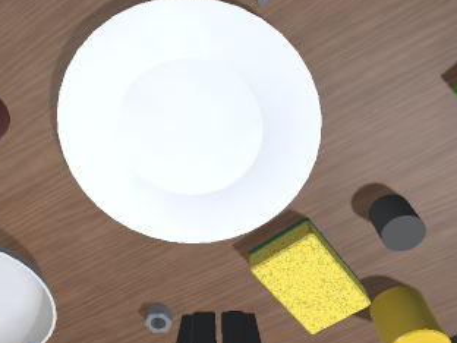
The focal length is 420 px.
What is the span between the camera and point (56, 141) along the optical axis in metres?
0.363

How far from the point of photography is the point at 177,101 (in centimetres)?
34.4

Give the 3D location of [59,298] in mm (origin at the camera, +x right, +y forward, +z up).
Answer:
(-181, 446, -134)

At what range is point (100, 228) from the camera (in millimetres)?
406

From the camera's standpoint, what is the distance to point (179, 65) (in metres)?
0.330

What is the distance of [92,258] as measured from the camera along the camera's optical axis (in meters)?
0.423

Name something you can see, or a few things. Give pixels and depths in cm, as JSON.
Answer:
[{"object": "cylinder", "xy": [397, 223], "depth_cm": 36.6}, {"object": "plate", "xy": [189, 119], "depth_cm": 35.2}, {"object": "sponge", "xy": [308, 276], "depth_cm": 39.9}]

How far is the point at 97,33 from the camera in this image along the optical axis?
0.307 metres

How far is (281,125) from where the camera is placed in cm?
35.0

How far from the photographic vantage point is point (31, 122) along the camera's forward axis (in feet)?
1.162

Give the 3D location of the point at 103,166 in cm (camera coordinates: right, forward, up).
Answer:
(-11.0, 36.3, 0.5)
